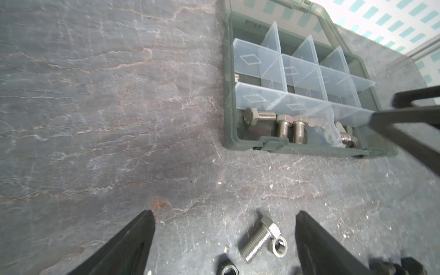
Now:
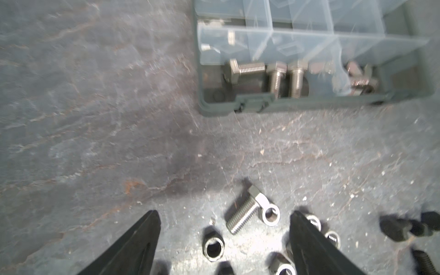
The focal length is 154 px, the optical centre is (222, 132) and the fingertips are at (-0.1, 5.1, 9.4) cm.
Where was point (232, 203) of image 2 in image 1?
[245, 232]
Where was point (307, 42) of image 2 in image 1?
[308, 104]
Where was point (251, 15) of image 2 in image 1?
[266, 77]
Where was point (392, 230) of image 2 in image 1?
[380, 272]
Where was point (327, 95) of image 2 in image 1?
[322, 145]
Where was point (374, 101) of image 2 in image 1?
[356, 154]
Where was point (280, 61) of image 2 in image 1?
[287, 114]
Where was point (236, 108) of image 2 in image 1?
[257, 146]
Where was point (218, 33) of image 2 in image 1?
[248, 87]
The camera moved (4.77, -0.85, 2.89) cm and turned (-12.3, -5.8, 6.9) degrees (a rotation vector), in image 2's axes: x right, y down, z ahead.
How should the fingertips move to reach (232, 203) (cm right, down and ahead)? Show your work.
In image 1: (245, 232)
Lens distortion: small
Without the rotation = (245, 232) rotated by (12.3, 5.8, -6.9) degrees = (267, 188)
Parallax in x = 267 − 232 = 35 px
Pixels from centre = 267 − 222 = 45 px
Depth = (focal length × move right − pixels from centre × move ahead) ÷ parallax = (154 × 4.77 − 45 × 2.89) ÷ 35 = (734.58 − 130.05) ÷ 35 = 604.53 ÷ 35 = 17.3 cm
Right of the camera ≈ 1.1 cm
Down from the camera ≈ 7.4 cm
Offset = (right, down, depth) − fingertips = (1.1, 7.4, 17.3) − (-0.1, 5.1, 9.4) = (1.2, 2.3, 7.9) cm
Between the fingers? no
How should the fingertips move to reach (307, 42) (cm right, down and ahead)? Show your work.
In image 1: (308, 104)
Lens distortion: small
Without the rotation = (308, 104) rotated by (12.3, 5.8, -6.9) degrees = (331, 52)
Parallax in x = 331 − 307 = 24 px
Pixels from centre = 331 − 222 = 109 px
Depth = (focal length × move right − pixels from centre × move ahead) ÷ parallax = (154 × 4.77 − 109 × 2.89) ÷ 24 = (734.58 − 315.01) ÷ 24 = 419.57 ÷ 24 = 17.5 cm
Right of the camera ≈ 9.7 cm
Down from the camera ≈ -9.6 cm
Offset = (right, down, depth) − fingertips = (9.7, -9.6, 17.5) − (-0.1, 5.1, 9.4) = (9.8, -14.7, 8.1) cm
Between the fingers? no
